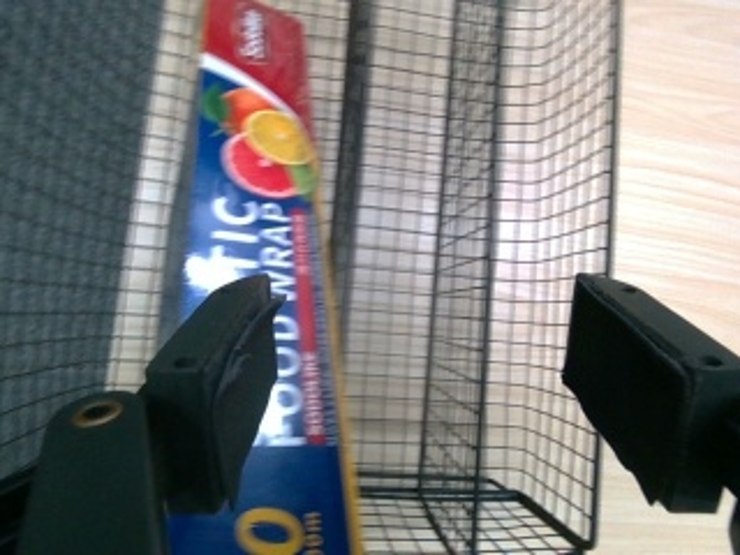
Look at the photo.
> What depth would a depth sensor at the camera report for the spot at (x=713, y=160) (millimetres)?
387mm or so.
> Tell me how far into the scene the spot at (x=546, y=100) sits, measured from the camera. (in millimetres)
Around 367mm.
> The spot at (x=403, y=389): more than 600mm from the lens or not? Reply YES or NO.
NO
